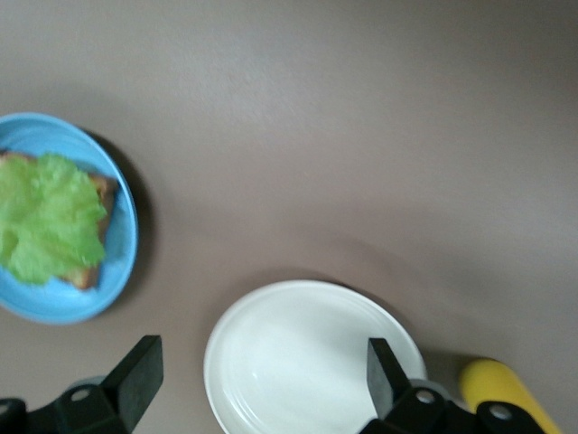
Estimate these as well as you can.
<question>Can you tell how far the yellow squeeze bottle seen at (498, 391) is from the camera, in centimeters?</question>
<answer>Roughly 27.2 centimeters.</answer>
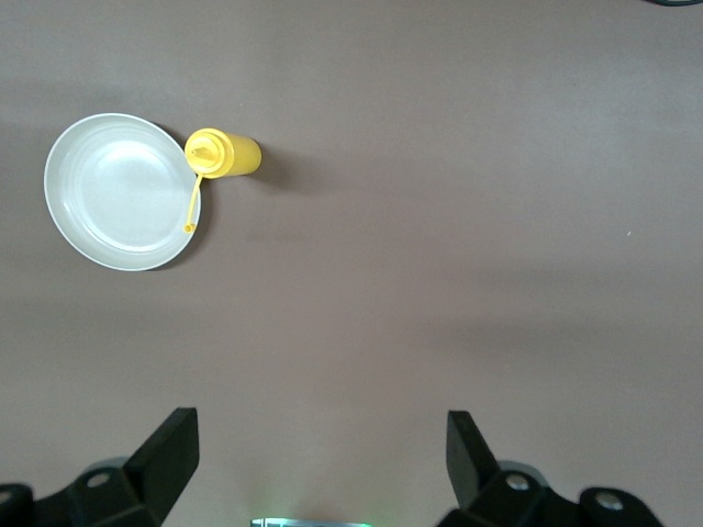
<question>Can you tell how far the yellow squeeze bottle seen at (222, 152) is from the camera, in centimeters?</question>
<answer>Roughly 40.1 centimeters.</answer>
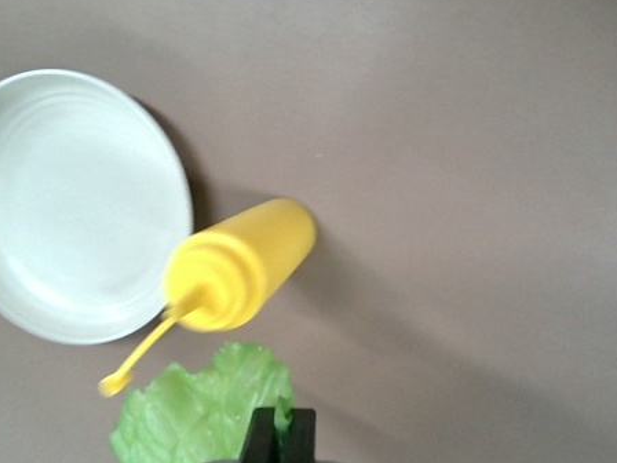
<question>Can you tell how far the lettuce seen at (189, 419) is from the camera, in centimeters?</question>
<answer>Roughly 15.6 centimeters.</answer>
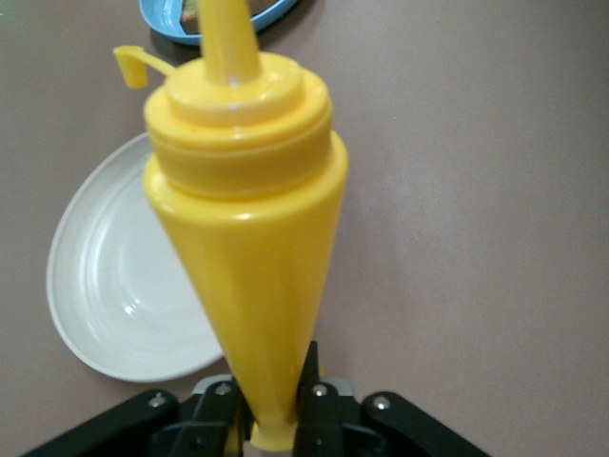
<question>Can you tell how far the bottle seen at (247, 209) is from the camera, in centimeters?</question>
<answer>Roughly 7.1 centimeters.</answer>
